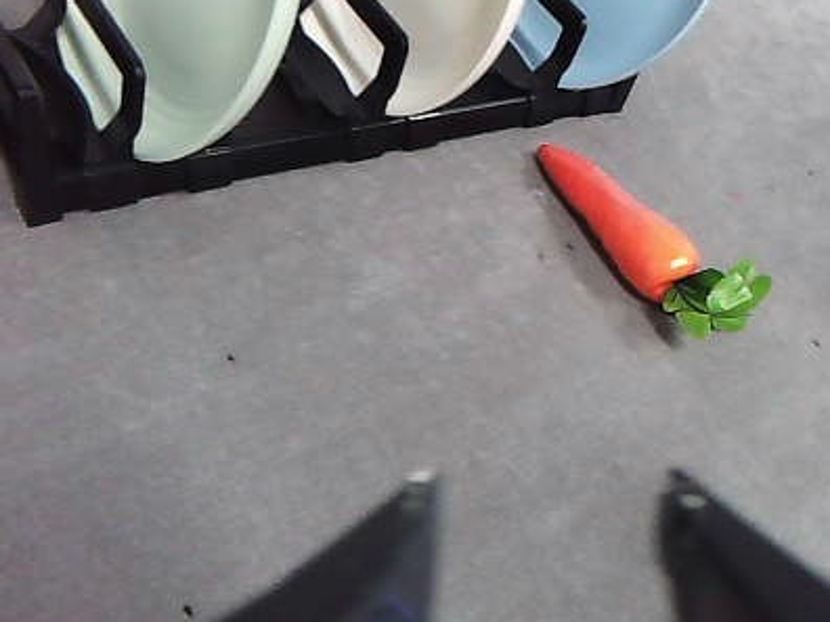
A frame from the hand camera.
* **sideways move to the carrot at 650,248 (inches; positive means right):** 2.3
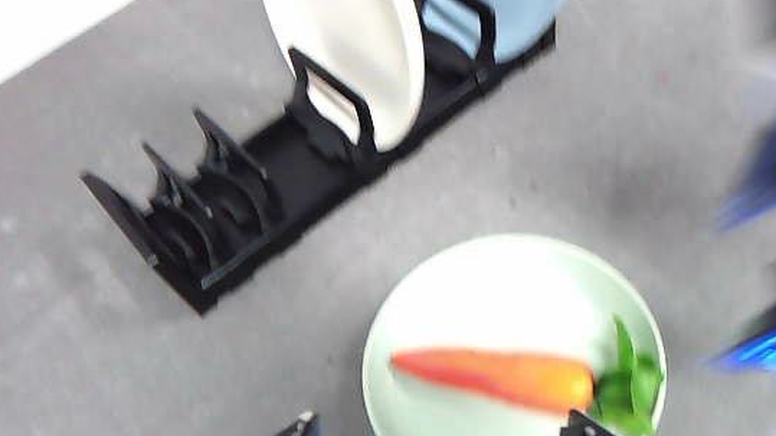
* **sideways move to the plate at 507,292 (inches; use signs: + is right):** 1.9
